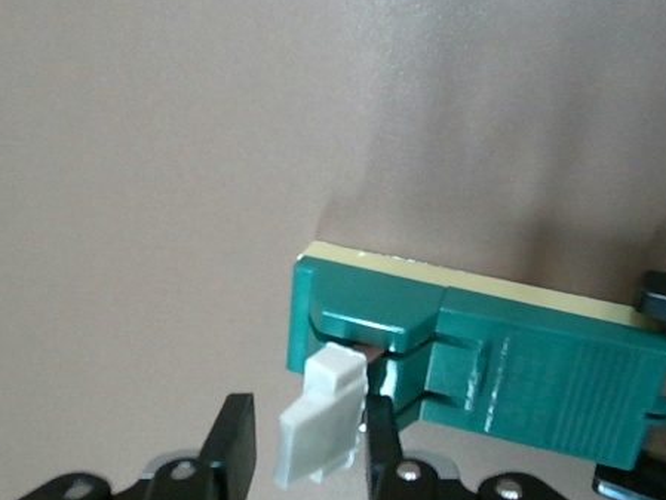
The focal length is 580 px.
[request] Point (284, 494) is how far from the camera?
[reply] That's 25.7 centimeters.
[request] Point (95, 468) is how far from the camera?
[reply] That's 29.0 centimeters.
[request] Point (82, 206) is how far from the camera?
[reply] That's 24.2 centimeters.
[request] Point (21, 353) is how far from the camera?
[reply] That's 28.1 centimeters.
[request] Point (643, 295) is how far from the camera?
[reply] That's 16.6 centimeters.
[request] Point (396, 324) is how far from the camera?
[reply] That's 16.5 centimeters.
